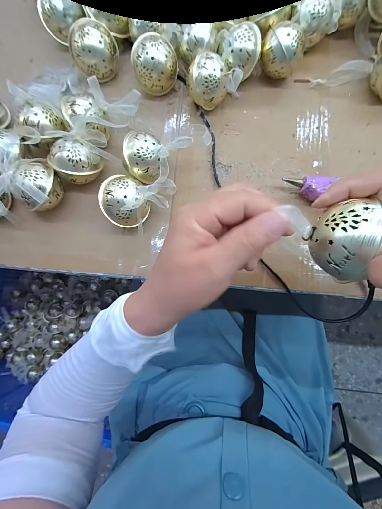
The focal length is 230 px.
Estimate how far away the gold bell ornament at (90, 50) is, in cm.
30.0
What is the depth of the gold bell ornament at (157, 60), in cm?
29.9
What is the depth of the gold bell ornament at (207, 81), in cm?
29.3
